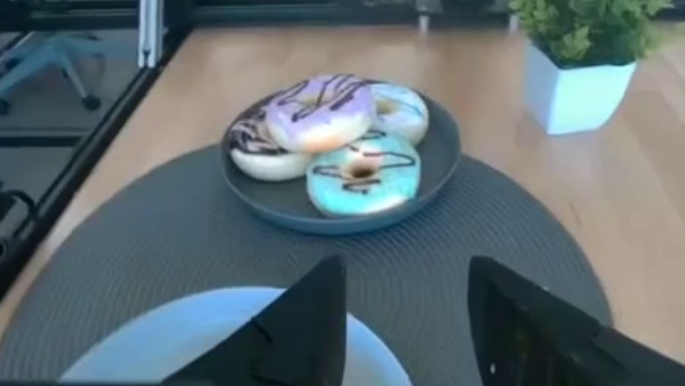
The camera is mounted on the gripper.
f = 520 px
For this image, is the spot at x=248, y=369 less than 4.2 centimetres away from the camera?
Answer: No
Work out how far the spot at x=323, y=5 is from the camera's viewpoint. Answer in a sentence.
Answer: It's about 67.2 centimetres away.
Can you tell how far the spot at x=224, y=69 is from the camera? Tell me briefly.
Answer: 59.0 centimetres, roughly.
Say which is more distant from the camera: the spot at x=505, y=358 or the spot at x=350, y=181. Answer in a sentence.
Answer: The spot at x=350, y=181 is further.
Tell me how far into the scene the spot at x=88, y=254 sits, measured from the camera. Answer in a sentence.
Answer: The depth is 37.3 centimetres.
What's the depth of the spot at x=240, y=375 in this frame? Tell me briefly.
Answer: Depth: 6.1 centimetres.
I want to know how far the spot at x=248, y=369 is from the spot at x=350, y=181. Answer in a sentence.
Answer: My estimate is 30.6 centimetres.
